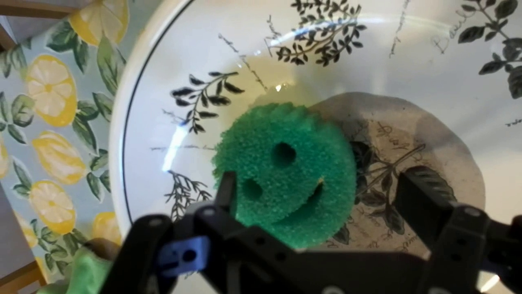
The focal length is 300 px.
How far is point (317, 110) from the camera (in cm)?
20.8
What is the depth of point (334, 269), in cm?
8.5
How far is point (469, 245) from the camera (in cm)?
8.9
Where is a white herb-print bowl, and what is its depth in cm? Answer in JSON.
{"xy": [143, 130], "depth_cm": 21.4}
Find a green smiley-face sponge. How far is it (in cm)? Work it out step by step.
Pixel: (282, 179)
Opposite edges: (220, 140), (354, 203)
Apparent size = sqrt((354 - 220)^2 + (203 - 140)^2) = 148 px
Physical size ≈ 9.1 cm
Depth = focal length * physical size / apparent size = 300 * 9.1 / 148 = 18.4 cm
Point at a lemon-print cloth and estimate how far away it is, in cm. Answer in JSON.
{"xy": [56, 159], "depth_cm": 34.9}
